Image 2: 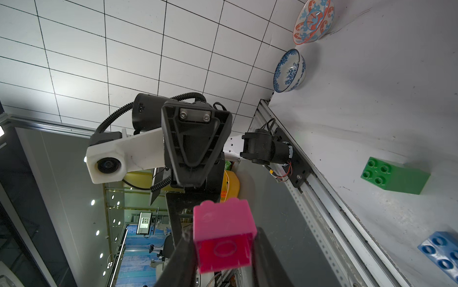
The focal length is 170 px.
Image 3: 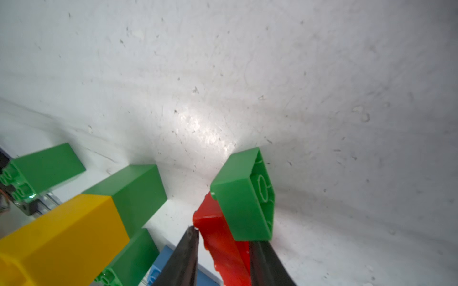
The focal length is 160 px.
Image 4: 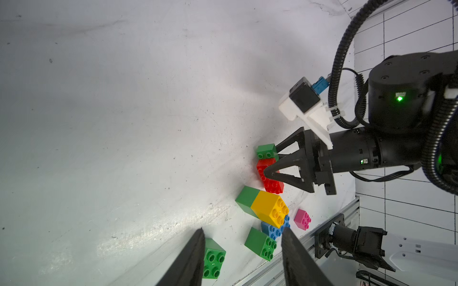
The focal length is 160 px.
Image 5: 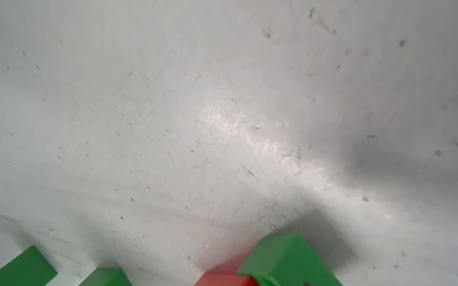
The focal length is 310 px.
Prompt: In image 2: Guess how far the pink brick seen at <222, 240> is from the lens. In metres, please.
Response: ~0.076 m.

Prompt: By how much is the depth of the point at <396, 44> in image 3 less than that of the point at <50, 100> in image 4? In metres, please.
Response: 0.082 m.

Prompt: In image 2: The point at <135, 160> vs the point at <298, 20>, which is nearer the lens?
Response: The point at <135, 160>.

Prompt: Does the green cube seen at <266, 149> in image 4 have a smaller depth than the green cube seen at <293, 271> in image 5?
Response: No.

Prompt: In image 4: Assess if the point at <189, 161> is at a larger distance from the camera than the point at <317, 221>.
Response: No.

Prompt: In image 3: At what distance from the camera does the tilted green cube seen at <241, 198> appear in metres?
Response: ~0.069 m.

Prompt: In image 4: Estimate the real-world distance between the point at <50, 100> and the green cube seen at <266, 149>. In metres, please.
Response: ~0.266 m.

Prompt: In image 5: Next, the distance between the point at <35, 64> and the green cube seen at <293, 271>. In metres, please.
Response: ~0.161 m.

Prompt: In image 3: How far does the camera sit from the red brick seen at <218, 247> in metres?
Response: ~0.086 m.

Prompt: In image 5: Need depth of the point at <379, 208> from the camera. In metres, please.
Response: ~0.111 m.

